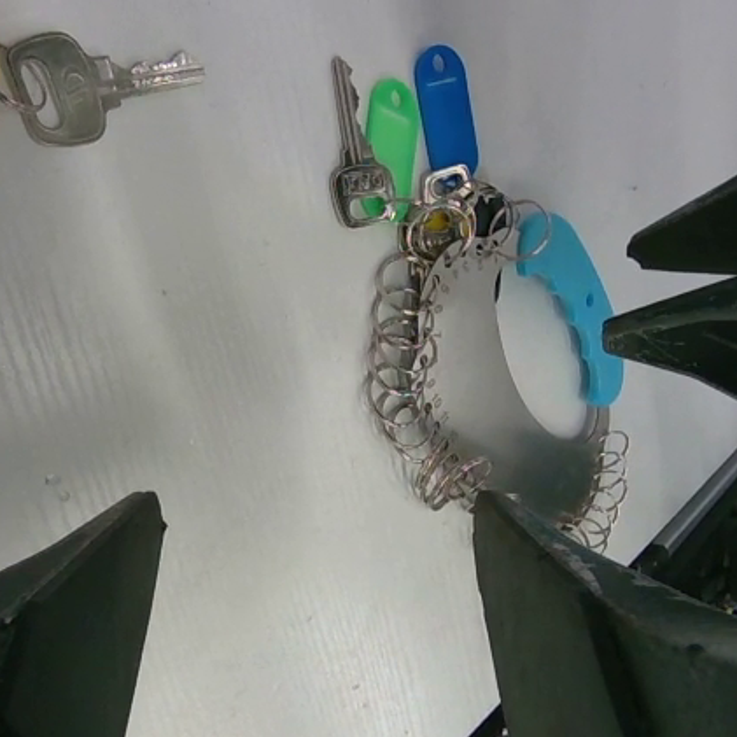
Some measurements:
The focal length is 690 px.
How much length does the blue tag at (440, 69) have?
41 mm.
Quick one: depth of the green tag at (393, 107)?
233 mm.
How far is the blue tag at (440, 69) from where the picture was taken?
245 mm.
